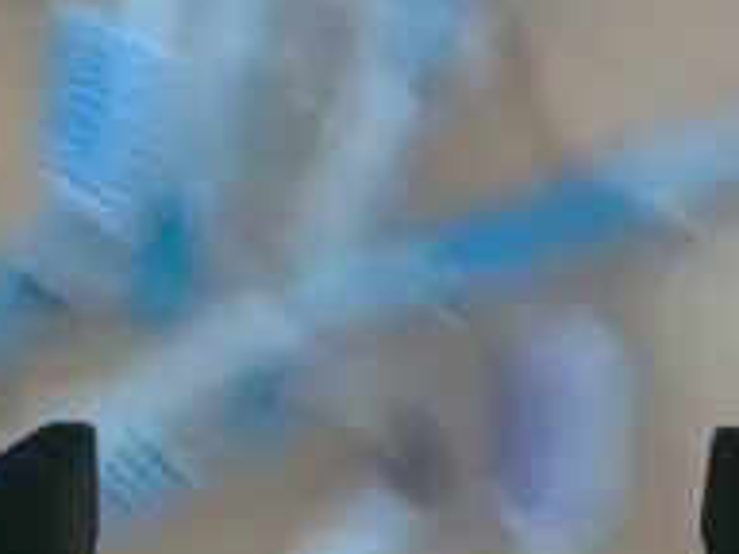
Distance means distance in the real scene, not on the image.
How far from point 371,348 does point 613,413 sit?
0.124 feet

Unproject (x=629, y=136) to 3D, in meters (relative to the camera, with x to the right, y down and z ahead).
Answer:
(0.040, -0.022, 0.199)

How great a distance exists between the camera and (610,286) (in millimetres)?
195

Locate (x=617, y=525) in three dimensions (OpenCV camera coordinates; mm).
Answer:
(36, 37, 188)

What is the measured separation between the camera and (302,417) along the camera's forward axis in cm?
19.4

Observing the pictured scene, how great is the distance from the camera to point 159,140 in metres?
0.183

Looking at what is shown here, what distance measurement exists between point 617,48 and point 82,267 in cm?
9.1

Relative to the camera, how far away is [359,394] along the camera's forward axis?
0.195 meters

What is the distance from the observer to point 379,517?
0.623ft

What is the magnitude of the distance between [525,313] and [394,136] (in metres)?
0.034

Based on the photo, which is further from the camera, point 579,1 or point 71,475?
point 579,1

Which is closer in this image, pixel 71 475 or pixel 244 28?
pixel 71 475

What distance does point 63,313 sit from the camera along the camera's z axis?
19.9 centimetres

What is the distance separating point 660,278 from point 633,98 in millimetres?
29

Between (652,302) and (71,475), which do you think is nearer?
(71,475)

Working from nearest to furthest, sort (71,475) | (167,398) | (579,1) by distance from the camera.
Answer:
(71,475), (167,398), (579,1)

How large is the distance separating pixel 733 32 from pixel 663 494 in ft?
0.239

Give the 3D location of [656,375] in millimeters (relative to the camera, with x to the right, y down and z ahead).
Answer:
(43, 15, 192)

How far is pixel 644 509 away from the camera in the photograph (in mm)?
189

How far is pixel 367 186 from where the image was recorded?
0.629 ft

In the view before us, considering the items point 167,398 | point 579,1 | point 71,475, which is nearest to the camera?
point 71,475

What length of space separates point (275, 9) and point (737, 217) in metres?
0.078

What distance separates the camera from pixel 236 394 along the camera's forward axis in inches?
7.28
